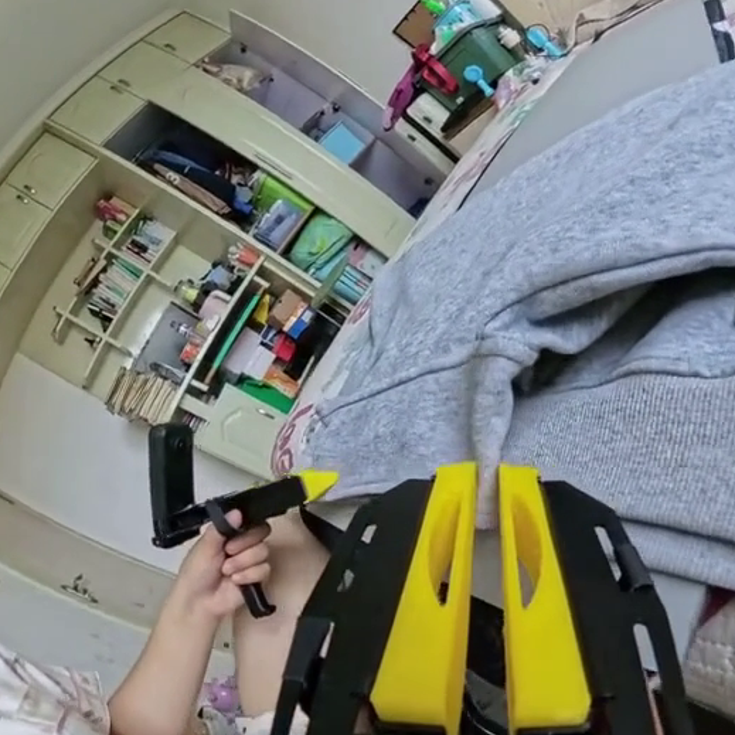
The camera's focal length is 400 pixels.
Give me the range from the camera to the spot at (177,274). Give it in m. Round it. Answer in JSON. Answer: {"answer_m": 3.6}
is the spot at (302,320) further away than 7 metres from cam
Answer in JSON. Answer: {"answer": false}
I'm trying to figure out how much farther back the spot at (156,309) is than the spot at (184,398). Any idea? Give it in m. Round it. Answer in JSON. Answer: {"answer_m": 0.5}
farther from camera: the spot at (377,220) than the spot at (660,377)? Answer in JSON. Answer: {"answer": true}
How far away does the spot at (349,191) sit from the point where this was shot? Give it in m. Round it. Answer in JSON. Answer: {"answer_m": 3.6}
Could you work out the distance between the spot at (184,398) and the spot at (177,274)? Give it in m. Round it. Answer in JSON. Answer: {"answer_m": 1.3}
